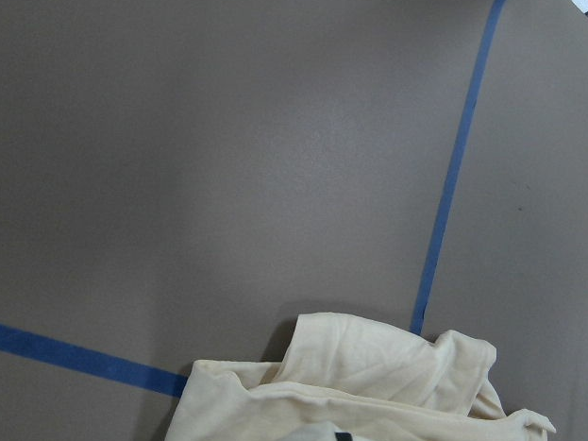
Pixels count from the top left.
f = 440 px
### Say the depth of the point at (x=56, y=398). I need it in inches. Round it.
Around 7 in

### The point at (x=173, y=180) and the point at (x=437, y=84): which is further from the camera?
The point at (x=437, y=84)

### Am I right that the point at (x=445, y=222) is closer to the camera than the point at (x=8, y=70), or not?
No

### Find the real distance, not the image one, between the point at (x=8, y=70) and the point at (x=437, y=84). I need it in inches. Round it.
Around 10 in

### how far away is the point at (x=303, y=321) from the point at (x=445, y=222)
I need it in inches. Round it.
Around 5 in

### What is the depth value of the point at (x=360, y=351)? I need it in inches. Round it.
Around 10 in

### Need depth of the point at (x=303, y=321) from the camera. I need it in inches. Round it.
Around 9 in

